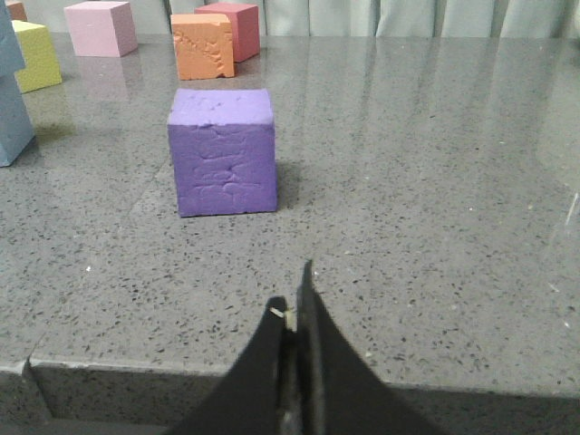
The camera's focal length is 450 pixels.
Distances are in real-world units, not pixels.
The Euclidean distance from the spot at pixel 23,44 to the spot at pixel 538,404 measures 52.1 cm.
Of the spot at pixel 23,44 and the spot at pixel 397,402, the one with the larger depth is the spot at pixel 23,44.
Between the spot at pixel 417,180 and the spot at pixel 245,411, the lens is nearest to the spot at pixel 245,411.
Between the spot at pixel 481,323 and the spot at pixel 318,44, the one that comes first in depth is the spot at pixel 481,323.
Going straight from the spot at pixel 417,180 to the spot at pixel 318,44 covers 41.7 cm.
